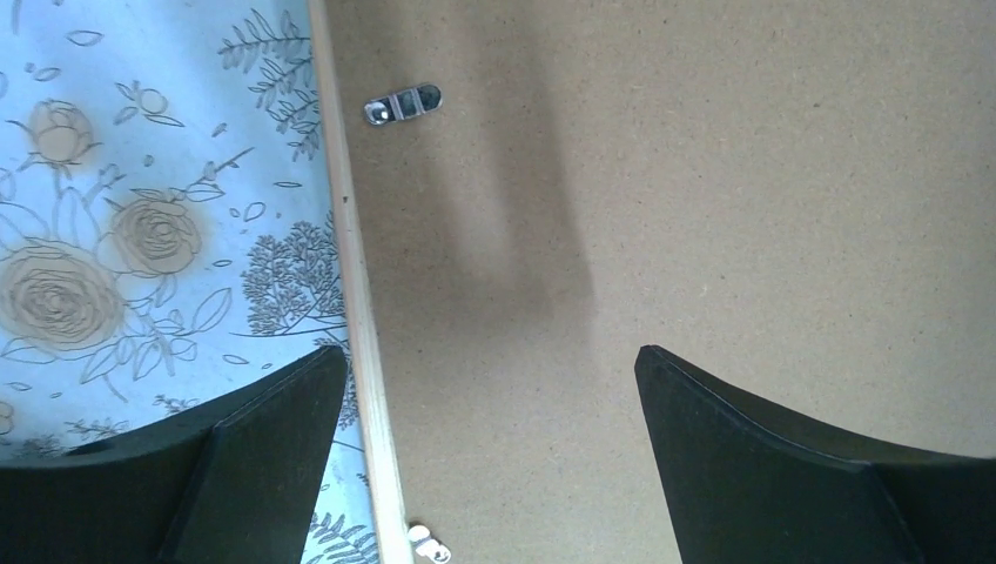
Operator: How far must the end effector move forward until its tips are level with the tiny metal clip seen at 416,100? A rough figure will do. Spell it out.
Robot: fifty-nine millimetres
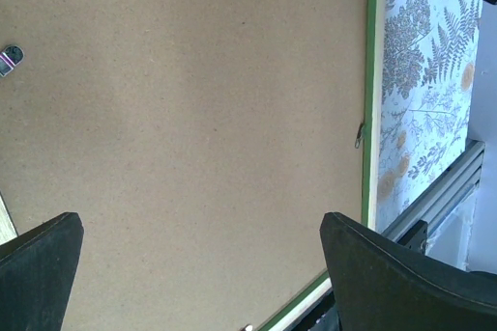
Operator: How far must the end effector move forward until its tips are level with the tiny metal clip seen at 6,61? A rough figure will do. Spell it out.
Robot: seventy millimetres
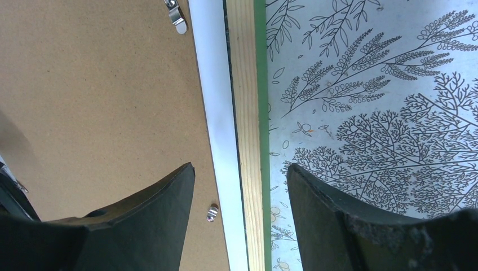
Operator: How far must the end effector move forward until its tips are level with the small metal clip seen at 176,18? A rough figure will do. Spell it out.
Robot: sixty-nine millimetres
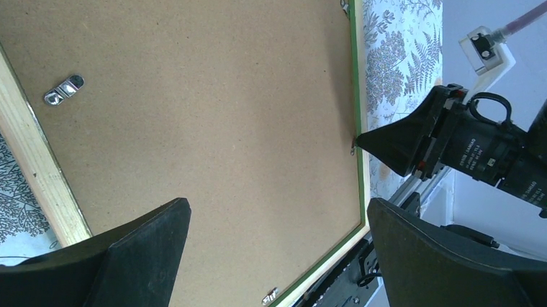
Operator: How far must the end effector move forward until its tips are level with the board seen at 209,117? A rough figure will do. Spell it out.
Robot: one hundred six millimetres
